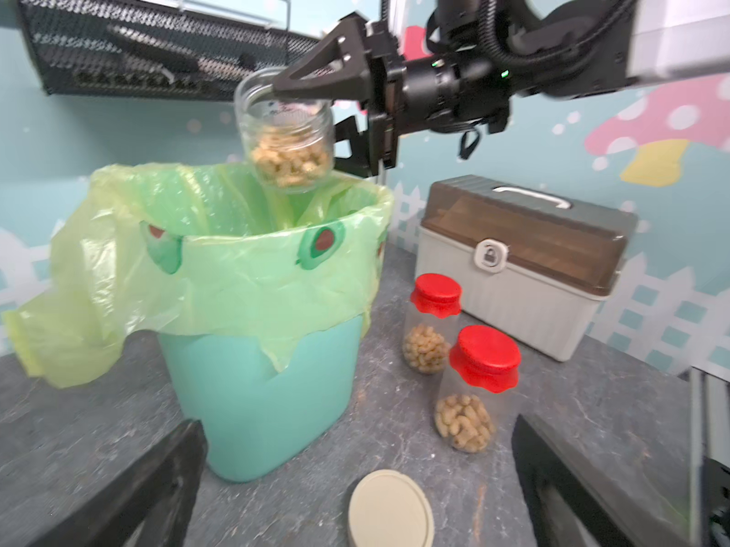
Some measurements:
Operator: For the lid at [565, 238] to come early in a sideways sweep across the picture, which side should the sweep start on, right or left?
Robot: right
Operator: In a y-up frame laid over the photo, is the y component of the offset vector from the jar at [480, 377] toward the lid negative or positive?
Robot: positive
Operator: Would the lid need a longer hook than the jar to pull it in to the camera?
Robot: yes
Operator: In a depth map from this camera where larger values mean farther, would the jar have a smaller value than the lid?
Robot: yes
